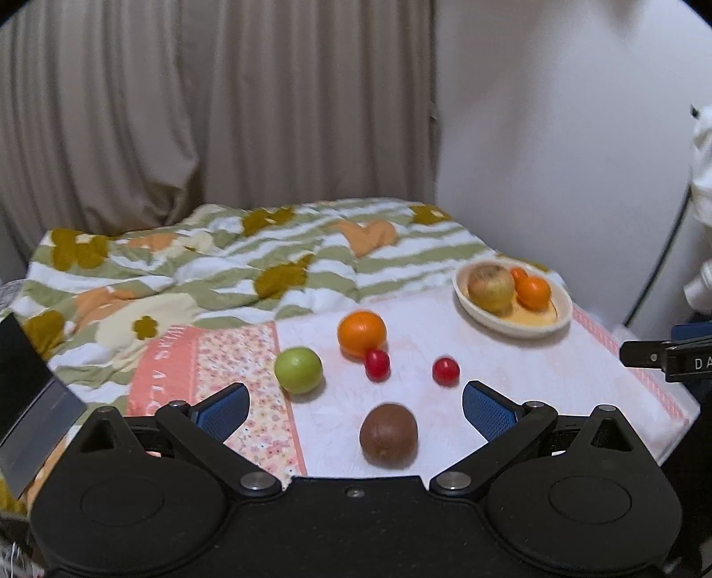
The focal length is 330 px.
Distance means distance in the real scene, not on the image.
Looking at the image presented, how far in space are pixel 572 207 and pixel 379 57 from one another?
3.494ft

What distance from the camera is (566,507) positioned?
0.149 feet

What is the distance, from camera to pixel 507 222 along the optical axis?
114.5 centimetres

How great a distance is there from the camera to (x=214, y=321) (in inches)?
28.86

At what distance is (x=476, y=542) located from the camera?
1.72 inches

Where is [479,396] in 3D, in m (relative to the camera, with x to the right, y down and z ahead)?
(0.050, 0.035, 0.125)

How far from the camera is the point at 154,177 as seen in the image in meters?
1.07

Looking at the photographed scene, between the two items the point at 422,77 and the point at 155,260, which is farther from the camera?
the point at 422,77

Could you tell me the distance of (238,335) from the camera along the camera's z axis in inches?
16.84

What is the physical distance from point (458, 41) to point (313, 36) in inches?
23.89

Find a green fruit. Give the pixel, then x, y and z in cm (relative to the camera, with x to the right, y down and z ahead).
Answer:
(298,370), at (-5.8, 6.2, 33.0)

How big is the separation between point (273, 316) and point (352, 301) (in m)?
0.19

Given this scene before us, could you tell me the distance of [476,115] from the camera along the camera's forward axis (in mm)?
1106

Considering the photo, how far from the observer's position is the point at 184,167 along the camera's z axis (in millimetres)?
1099

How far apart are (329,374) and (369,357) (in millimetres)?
51

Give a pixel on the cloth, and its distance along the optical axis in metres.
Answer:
(445, 400), 0.345 metres

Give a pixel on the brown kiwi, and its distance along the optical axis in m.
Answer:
(388, 436), 0.271 m

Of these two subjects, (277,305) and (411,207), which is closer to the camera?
(277,305)

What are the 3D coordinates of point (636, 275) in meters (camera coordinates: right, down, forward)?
(0.775, -0.095, 0.672)

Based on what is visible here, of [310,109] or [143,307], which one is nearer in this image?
[143,307]
